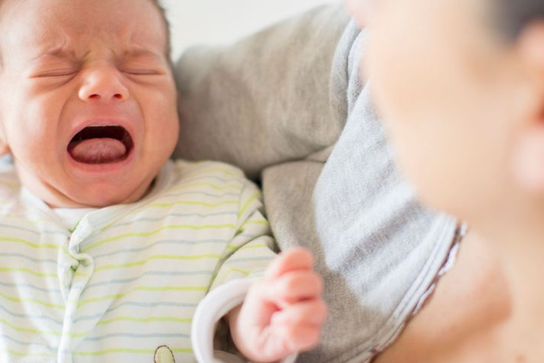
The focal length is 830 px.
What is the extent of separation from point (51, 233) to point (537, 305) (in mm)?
307

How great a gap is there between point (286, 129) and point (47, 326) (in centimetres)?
21

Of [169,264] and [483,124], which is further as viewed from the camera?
[169,264]

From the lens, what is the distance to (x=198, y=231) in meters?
0.56

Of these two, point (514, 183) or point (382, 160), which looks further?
point (382, 160)

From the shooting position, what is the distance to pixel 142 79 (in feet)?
1.88

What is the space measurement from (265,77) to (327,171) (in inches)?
4.1

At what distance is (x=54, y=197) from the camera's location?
0.57m

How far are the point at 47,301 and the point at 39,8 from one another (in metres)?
0.19

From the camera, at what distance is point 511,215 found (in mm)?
433

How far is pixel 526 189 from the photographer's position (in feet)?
1.39

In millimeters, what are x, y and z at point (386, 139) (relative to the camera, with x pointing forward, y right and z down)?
(501, 68, -25)

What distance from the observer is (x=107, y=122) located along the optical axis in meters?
0.55

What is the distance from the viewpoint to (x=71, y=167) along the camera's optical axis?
0.55 metres

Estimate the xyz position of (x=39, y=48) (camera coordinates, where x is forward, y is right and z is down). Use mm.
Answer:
(542, -153, -88)

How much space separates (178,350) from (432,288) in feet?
0.53

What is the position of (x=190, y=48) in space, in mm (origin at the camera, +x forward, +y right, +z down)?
(654, -64, -105)

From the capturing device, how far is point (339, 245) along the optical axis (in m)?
0.53

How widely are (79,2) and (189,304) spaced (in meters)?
0.21

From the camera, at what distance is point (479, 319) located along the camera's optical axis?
480 mm
